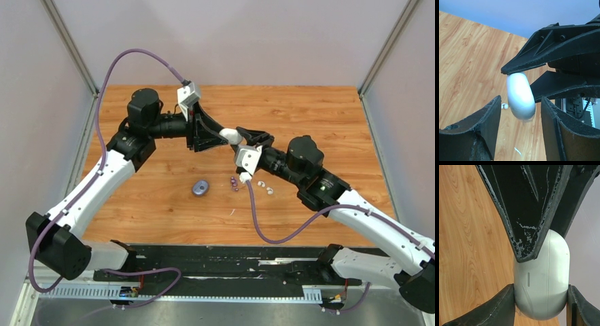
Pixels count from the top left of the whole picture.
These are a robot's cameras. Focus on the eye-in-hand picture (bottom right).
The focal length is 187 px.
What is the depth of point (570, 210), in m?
0.14
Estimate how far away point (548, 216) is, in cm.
10.3
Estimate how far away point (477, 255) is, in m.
0.53
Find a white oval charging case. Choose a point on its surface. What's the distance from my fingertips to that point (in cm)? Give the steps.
Where the fingertips would meet: pixel (538, 290), depth ≈ 14.9 cm
White oval charging case: pixel (542, 282), depth ≈ 12.4 cm
Ahead = object depth − fingertip depth = 12.4 − 14.9 = -2.5 cm
Right of the fingertips ≈ 0.4 cm
Down from the fingertips ≈ -0.9 cm
Straight-line distance = √(ahead² + right² + down²) = √((-2.5)² + 0.4² + (-0.9)²) = 2.7 cm
